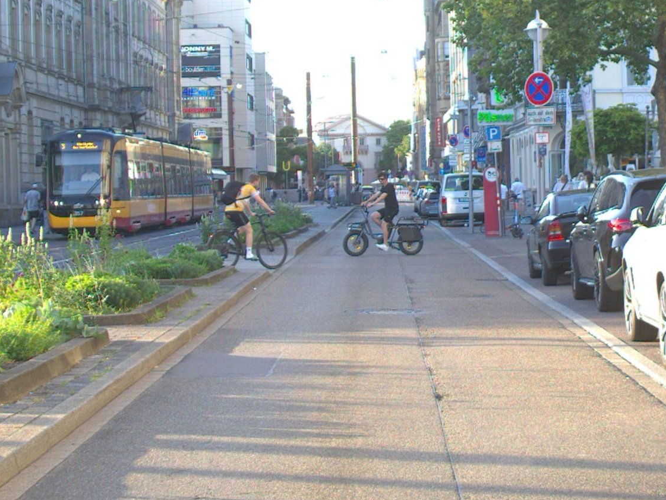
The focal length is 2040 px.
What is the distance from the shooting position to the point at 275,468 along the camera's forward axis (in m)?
11.1

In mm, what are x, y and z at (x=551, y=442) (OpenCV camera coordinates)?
(1293, 1133, 12038)

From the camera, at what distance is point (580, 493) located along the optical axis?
33.5 feet

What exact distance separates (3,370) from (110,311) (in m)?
7.52

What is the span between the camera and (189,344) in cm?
1875

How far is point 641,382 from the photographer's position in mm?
15656

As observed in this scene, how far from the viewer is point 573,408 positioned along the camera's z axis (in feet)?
45.7

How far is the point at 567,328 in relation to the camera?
70.4 feet

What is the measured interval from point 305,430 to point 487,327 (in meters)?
9.21

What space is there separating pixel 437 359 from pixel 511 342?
1.88 metres

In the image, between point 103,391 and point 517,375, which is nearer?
point 103,391

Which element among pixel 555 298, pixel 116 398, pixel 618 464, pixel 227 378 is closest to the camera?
pixel 618 464

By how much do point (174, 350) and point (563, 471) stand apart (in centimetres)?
736

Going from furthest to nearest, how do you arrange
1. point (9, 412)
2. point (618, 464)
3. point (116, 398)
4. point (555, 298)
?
point (555, 298)
point (116, 398)
point (9, 412)
point (618, 464)

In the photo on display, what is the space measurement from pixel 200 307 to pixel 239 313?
465 millimetres

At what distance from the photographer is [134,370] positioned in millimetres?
15832

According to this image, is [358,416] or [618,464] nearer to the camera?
[618,464]

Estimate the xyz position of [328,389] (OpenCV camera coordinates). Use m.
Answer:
(-0.04, 1.04, 15.37)

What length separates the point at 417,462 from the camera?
11295mm

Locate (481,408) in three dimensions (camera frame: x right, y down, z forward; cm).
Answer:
(102, 108, 1394)

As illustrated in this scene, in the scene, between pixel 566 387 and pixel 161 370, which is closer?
pixel 566 387

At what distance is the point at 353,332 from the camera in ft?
70.0

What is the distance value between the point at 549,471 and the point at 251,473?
5.22 feet
